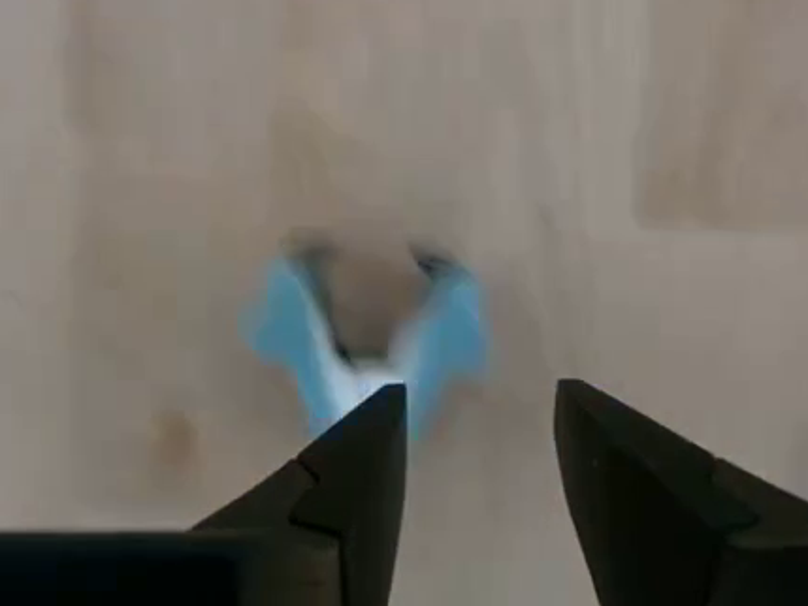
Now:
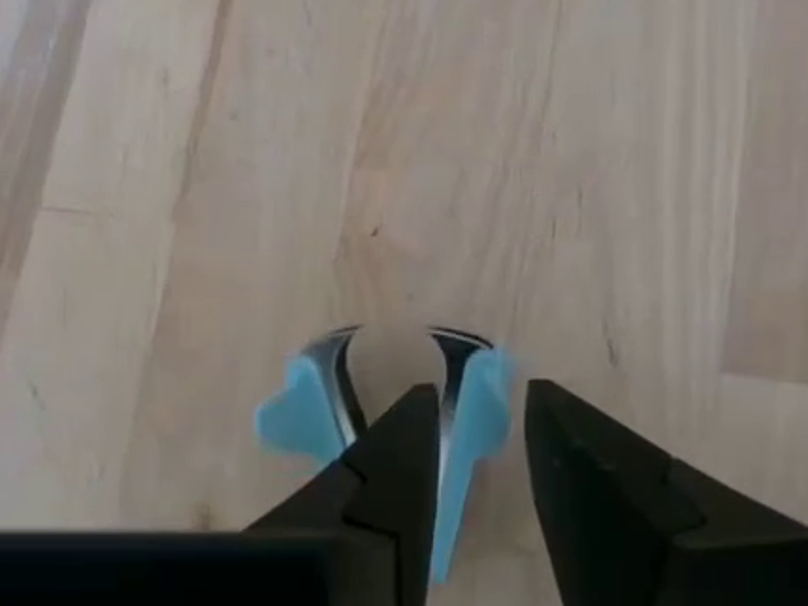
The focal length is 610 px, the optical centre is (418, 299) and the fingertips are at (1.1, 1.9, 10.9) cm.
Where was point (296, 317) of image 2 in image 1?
[243, 215]
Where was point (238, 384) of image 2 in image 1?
[192, 290]
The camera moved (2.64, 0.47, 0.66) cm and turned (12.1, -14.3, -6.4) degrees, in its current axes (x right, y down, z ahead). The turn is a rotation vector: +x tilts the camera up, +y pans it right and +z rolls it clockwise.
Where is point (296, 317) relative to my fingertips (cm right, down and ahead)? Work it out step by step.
Match in image 1: (243, 215)
Lens distortion: small
With the camera's turn undone = (243, 215) rotated by (-12.1, 14.3, 6.4) degrees = (404, 336)
Parallax in x = 404 - 296 = 108 px
Pixels from centre = 404 - 418 = -14 px
Depth = (focal length * move right - pixels from centre * move ahead) / parallax = (610 * 2.64 - (-14) * 0.66) / 108 = (1610.4 - (-9.24)) / 108 = 1619.64 / 108 = 15.0 cm
Right of the camera = (x - centre x) * depth / focal length = (296 - 418) * 15.0 / 610 = -3.0 cm
Down from the camera = (y - centre y) * depth / focal length = (317 - 299) * 15.0 / 610 = 0.4 cm
From the fingertips = (right, down, depth) - fingertips = (-3.0, 0.4, 15.0) - (1.1, 1.9, 10.9) = (-4.1, -1.5, 4.1) cm
Between the fingers? no
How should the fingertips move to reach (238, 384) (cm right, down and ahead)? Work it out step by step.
Match in image 1: (192, 290)
Lens distortion: small
With the camera's turn undone = (192, 290) rotated by (-12.1, 14.3, 6.4) degrees = (347, 401)
Parallax in x = 347 - 238 = 109 px
Pixels from centre = 347 - 418 = -71 px
Depth = (focal length * move right - pixels from centre * move ahead) / parallax = (610 * 2.64 - (-71) * 0.66) / 109 = (1610.4 - (-46.86)) / 109 = 1657.26 / 109 = 15.2 cm
Right of the camera = (x - centre x) * depth / focal length = (238 - 418) * 15.2 / 610 = -4.5 cm
Down from the camera = (y - centre y) * depth / focal length = (384 - 299) * 15.2 / 610 = 2.1 cm
From the fingertips = (right, down, depth) - fingertips = (-4.5, 2.1, 15.2) - (1.1, 1.9, 10.9) = (-5.6, 0.2, 4.3) cm
Between the fingers? no
